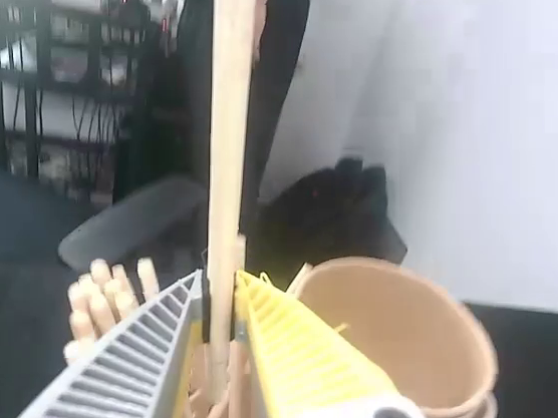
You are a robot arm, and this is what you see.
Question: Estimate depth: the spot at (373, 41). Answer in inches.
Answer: Depth: 44.0 inches.

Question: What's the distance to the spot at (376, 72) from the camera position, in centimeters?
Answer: It's about 115.6 centimeters away.

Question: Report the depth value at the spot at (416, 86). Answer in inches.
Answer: Somewhere near 40.5 inches.

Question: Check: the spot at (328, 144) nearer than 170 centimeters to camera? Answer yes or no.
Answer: Yes

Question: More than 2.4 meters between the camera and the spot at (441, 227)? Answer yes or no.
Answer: No

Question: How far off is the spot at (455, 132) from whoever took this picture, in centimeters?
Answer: Somewhere near 93.2 centimeters.

